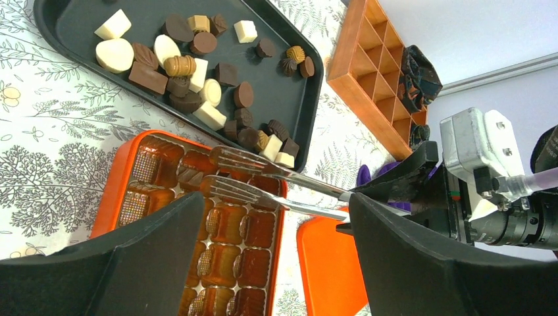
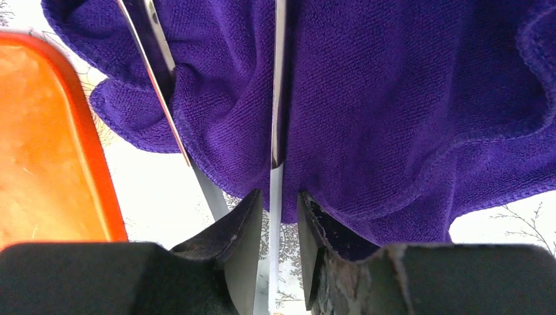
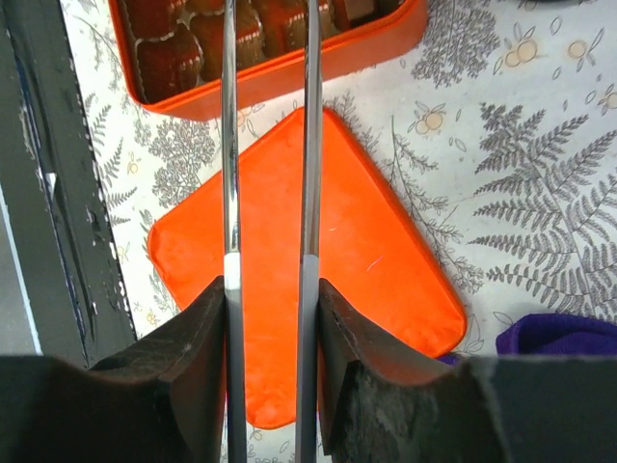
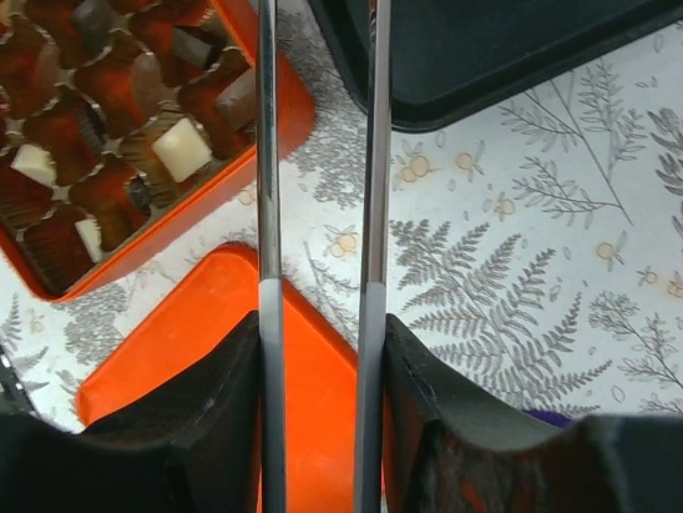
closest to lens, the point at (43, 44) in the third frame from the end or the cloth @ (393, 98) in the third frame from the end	the cloth @ (393, 98) in the third frame from the end
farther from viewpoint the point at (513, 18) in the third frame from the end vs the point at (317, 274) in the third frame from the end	the point at (513, 18) in the third frame from the end
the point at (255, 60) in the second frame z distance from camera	11.7 cm
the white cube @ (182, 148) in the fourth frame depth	29.9 cm
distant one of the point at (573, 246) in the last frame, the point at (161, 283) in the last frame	the point at (161, 283) in the last frame
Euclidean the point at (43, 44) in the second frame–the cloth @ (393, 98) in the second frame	17.0 cm
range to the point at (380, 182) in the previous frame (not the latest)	27.1 cm
